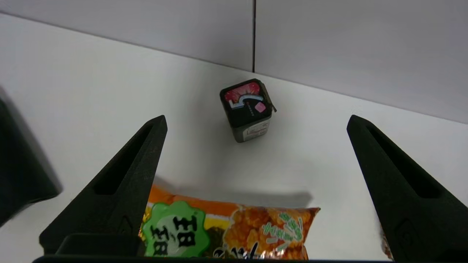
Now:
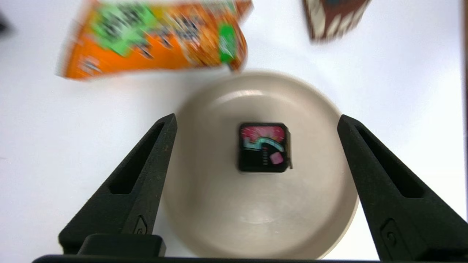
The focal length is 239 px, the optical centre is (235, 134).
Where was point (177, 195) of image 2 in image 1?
out of view
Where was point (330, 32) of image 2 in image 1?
hidden
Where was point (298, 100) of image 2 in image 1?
out of view
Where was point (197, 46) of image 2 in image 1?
out of view
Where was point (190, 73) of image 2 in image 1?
out of view
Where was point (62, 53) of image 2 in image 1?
hidden
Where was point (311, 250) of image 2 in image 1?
out of view
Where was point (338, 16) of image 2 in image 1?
hidden
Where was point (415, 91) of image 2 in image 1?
out of view
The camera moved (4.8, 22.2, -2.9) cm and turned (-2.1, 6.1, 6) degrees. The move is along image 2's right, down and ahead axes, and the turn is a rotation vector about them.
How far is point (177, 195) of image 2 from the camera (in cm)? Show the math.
Match in image 1: out of view, so can't triangulate
Estimated depth: about 25.7 cm
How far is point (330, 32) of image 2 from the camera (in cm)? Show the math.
Match in image 1: hidden, so can't triangulate
Estimated depth: about 30.1 cm
